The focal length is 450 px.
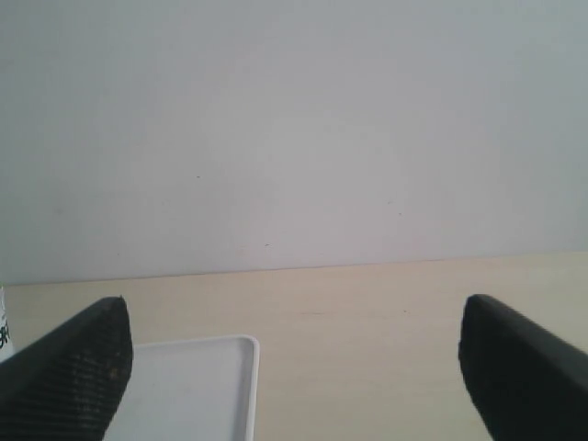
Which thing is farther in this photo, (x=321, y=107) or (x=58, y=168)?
(x=58, y=168)

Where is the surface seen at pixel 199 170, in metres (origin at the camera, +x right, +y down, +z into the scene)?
(-0.141, -0.049, 0.687)

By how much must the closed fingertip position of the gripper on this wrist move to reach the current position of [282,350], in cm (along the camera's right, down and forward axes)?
(-1.3, 13.7, 40.5)

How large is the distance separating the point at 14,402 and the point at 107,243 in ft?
2.364

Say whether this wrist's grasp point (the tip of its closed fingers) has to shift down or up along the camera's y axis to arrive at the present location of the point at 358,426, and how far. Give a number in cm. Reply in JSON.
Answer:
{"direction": "down", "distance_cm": 16.6}

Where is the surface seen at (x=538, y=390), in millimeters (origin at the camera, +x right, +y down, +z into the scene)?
(47, 36, 88)

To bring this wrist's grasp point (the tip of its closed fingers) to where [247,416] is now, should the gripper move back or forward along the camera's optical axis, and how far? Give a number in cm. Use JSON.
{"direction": "forward", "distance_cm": 30.5}

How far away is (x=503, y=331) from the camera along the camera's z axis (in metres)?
0.099

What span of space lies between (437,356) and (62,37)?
628mm

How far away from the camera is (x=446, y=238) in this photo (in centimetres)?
69.8

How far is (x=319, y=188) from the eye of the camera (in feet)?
2.242

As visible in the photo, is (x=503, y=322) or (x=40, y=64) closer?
(x=503, y=322)

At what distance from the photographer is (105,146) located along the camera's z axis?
2.240 ft

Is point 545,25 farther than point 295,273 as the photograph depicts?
No

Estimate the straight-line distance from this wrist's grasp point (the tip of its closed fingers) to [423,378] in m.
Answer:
0.391

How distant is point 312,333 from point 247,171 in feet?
0.853

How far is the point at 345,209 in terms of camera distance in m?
0.692

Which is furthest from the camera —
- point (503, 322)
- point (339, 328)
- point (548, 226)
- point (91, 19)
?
point (548, 226)

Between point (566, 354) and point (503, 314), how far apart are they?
1.7 cm

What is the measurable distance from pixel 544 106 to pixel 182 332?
1.860 ft

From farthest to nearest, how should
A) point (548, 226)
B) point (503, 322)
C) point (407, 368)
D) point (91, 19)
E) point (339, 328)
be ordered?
point (548, 226)
point (91, 19)
point (339, 328)
point (407, 368)
point (503, 322)

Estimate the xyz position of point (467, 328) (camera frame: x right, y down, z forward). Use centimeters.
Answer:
(4.5, 3.2, 11.7)

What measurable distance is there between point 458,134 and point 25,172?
0.652 m

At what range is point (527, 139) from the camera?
2.083 ft

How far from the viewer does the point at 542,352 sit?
3.44 inches

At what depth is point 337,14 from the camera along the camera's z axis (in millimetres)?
592

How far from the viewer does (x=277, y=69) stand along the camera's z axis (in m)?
0.623
